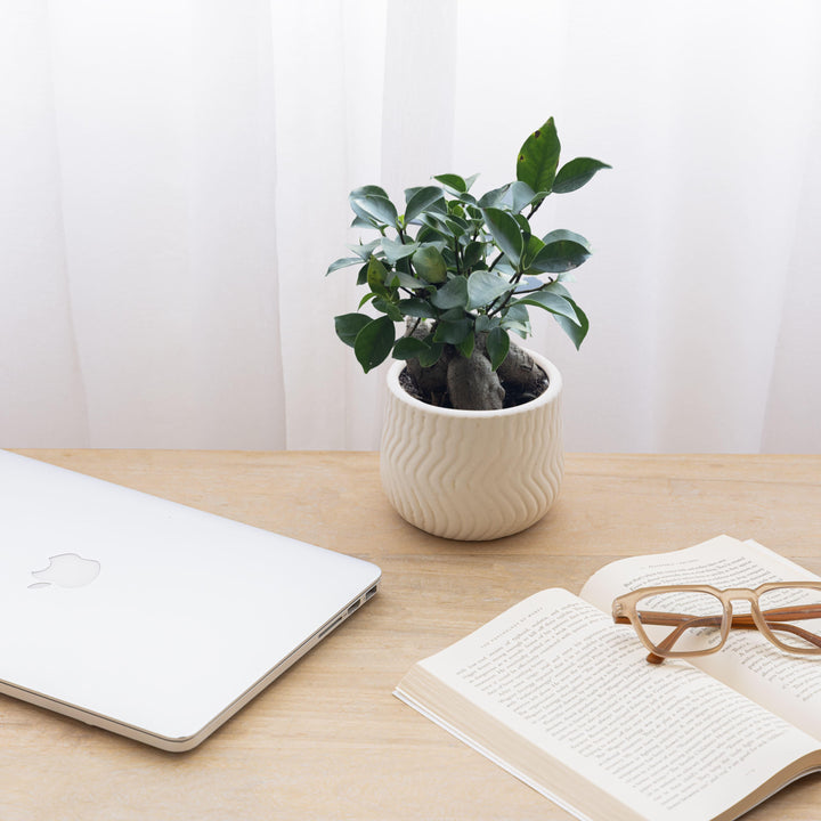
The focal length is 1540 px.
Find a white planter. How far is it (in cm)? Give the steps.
Location: (471, 462)
Edges: (380, 466), (562, 457)
Size in pixels = √((562 − 380)² + (466 − 457)²) = 182 px
Real size ≈ 13.5 cm
Distance = focal length × real size ÷ size in pixels = 1540 × 13.5 ÷ 182 = 114.2 cm
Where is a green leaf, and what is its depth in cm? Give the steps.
Location: (539, 159)
Edges: (533, 188), (551, 118)
Size in pixels = √((551 − 533)² + (188 − 118)²) = 72 px
Real size ≈ 5.2 cm
Distance = focal length × real size ÷ size in pixels = 1540 × 5.2 ÷ 72 = 111.2 cm
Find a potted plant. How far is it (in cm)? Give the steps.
Location: (465, 340)
Edges: (462, 538), (472, 179)
Size in pixels = √((472 − 462)² + (538 − 179)²) = 359 px
Real size ≈ 26.2 cm
Distance = focal length × real size ÷ size in pixels = 1540 × 26.2 ÷ 359 = 112.4 cm
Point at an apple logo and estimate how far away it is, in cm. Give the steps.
Location: (66, 571)
Edges: (33, 576), (99, 567)
Size in pixels = √((99 − 33)² + (576 − 567)²) = 67 px
Real size ≈ 4.7 cm
Distance = focal length × real size ÷ size in pixels = 1540 × 4.7 ÷ 67 = 108.0 cm
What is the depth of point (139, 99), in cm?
151.1
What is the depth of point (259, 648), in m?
1.017
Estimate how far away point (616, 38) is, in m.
1.474
